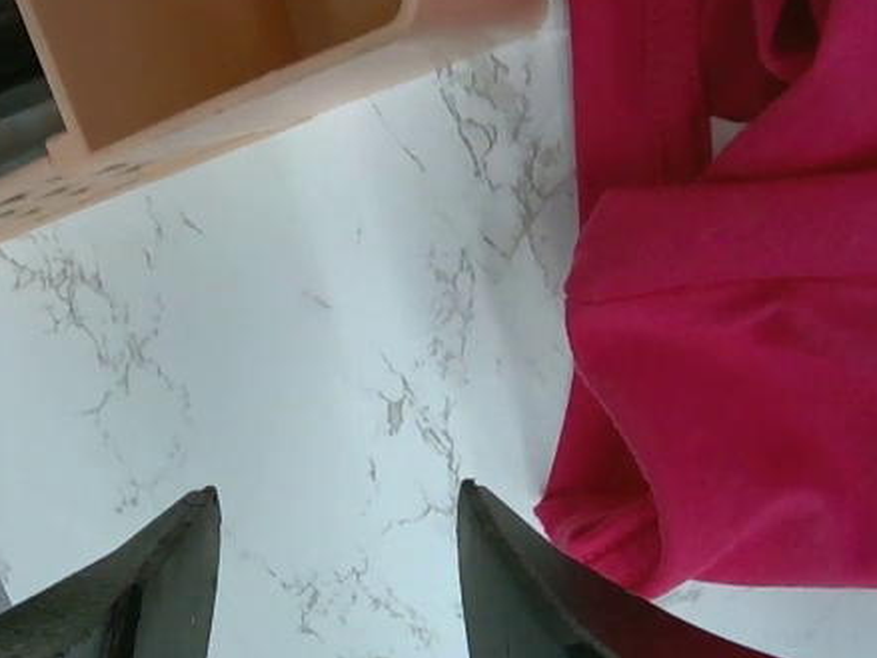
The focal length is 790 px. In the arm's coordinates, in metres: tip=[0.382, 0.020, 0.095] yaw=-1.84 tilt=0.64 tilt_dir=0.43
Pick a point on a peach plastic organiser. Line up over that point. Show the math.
Peach plastic organiser: pixel (188, 39)
Spot straight below the gripper: (467, 369)
Offset right in the picture ≈ -0.045 m
Offset up in the picture ≈ 0.083 m
Picture right, in the arm's axes = (cos(yaw), sin(yaw)) = (cos(-1.84), sin(-1.84)) = (-0.266, -0.964)
Picture up, in the arm's axes = (-sin(yaw), cos(yaw)) = (0.964, -0.266)
Move = offset right × picture right + offset up × picture up = -0.045 × (-0.266, -0.964) + 0.083 × (0.964, -0.266) = (0.092, 0.021) m
New position = tip + move = (0.382, 0.020) + (0.092, 0.021) = (0.474, 0.041) m
Distance to move = √(0.092² + 0.021²) = 0.094 m
Lined up before the move (within 0.02 m)? 0.094 ≥ 0.02, so no
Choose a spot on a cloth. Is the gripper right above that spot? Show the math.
Cloth: pixel (770, 299)
Spot straight below the gripper: (467, 369)
Offset right in the picture ≈ 0.069 m
Offset up in the picture ≈ 0.033 m
Picture right, in the arm's axes = (cos(yaw), sin(yaw)) = (cos(-1.84), sin(-1.84)) = (-0.266, -0.964)
Picture up, in the arm's axes = (-sin(yaw), cos(yaw)) = (0.964, -0.266)
Move = offset right × picture right + offset up × picture up = 0.069 × (-0.266, -0.964) + 0.033 × (0.964, -0.266) = (0.013, -0.075) m
New position = tip + move = (0.382, 0.020) + (0.013, -0.075) = (0.395, -0.055) m
Distance to move = √(0.013² + (-0.075)²) = 0.076 m
Lined up (within 0.02 m)? 0.076 ≥ 0.02, so no
